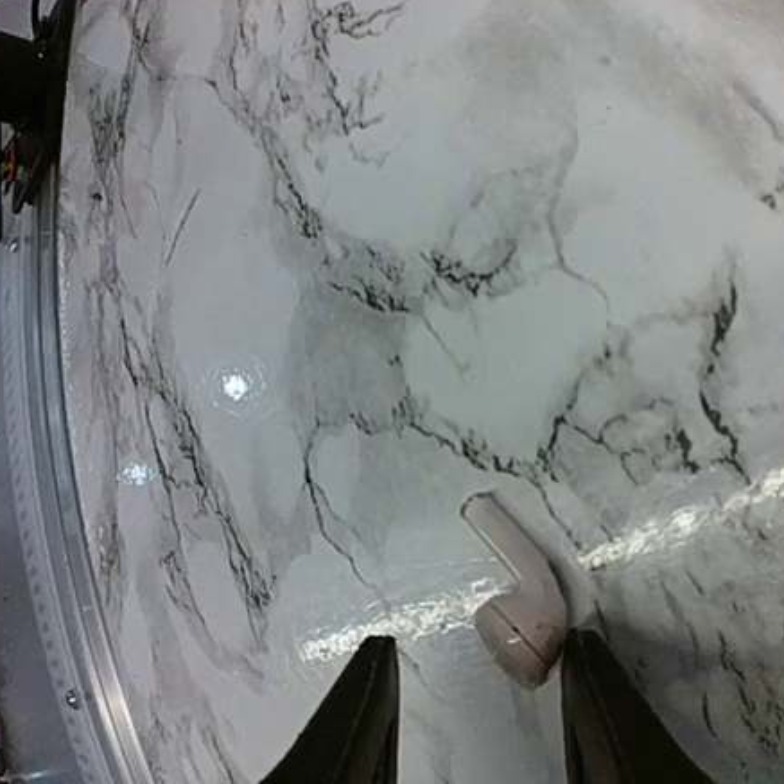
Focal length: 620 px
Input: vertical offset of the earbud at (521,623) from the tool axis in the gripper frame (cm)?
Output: 0.2 up
